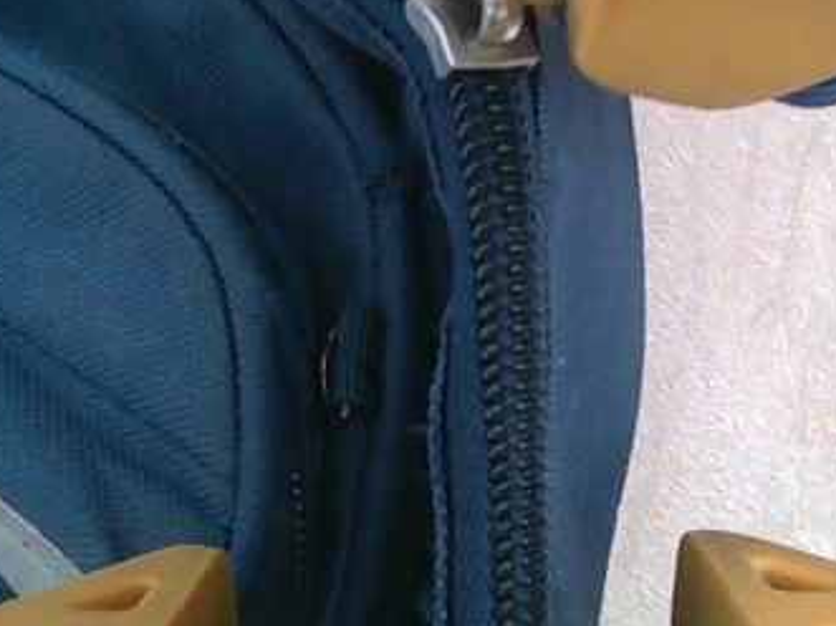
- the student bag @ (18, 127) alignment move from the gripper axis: Left by 5 centimeters and up by 3 centimeters.
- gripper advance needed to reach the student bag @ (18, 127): 4 centimeters.
